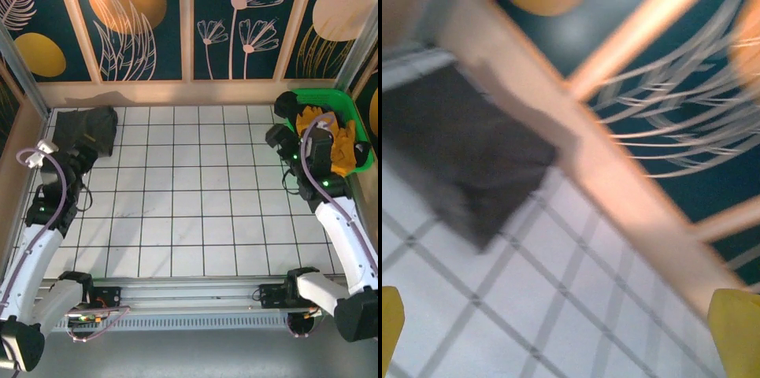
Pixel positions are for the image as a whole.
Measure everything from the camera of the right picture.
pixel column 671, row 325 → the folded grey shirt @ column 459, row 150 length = 491 mm
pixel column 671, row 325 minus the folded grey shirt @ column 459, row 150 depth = 208 mm
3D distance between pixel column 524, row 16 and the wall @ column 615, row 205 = 363 mm
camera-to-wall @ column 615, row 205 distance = 607 mm
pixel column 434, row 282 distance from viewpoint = 326 mm
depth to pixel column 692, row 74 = 458 mm
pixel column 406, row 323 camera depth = 289 mm
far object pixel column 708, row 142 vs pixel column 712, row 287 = pixel column 712, row 287
